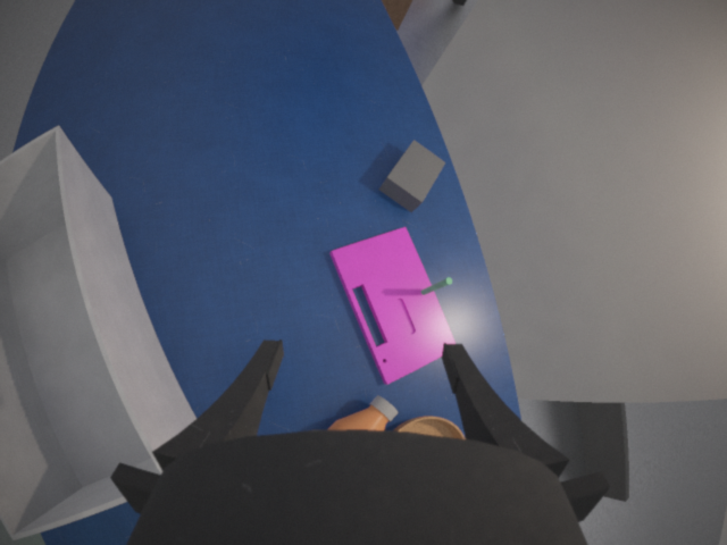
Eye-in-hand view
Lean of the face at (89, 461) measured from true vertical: 90 degrees
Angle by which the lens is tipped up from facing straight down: 22 degrees
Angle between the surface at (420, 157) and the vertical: 90 degrees
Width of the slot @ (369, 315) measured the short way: 1.6cm
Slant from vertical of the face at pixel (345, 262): 90 degrees
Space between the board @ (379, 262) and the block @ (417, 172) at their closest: 3.0cm
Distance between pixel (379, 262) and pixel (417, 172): 13.5cm
